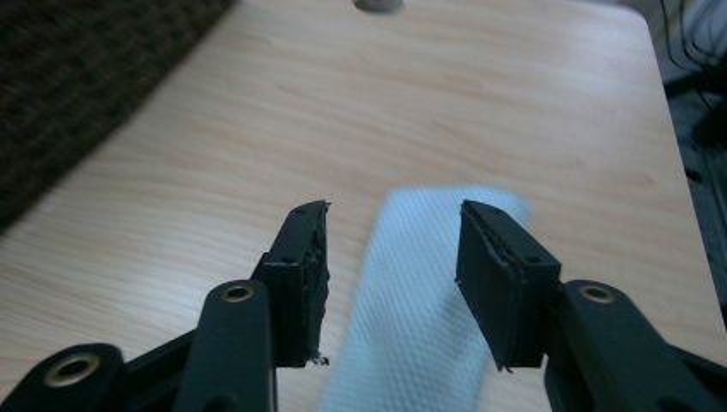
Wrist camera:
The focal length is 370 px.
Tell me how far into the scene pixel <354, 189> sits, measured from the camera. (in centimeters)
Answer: 21.9 cm from the camera.
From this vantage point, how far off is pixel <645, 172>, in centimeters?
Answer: The camera is 23.5 cm from pixel <645, 172>.
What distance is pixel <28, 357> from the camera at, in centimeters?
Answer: Maybe 15.9 cm.
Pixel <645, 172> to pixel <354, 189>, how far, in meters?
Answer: Around 0.186 m, point to point.
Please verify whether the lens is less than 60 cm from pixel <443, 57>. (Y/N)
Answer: Y
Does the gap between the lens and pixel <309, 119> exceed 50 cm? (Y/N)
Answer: N
